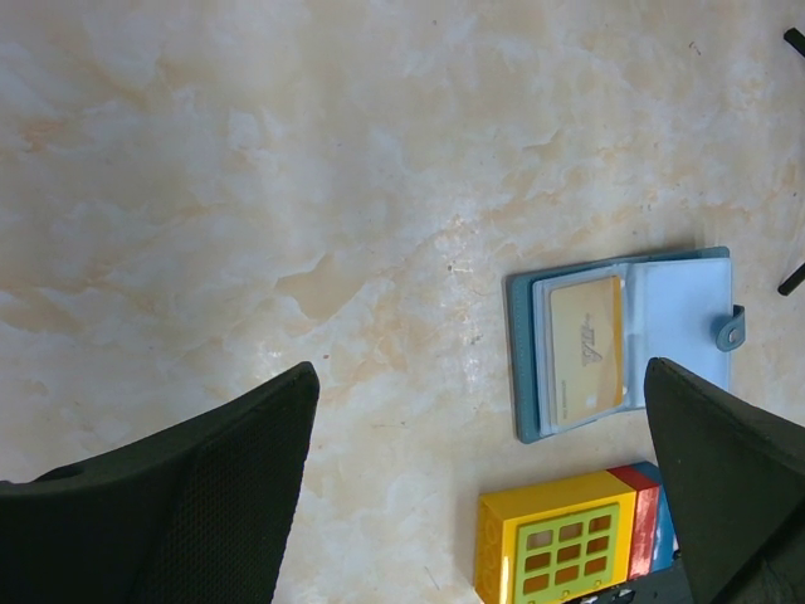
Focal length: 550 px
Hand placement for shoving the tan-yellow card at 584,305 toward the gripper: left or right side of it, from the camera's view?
right
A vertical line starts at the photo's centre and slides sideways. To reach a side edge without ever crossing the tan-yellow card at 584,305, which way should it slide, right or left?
left
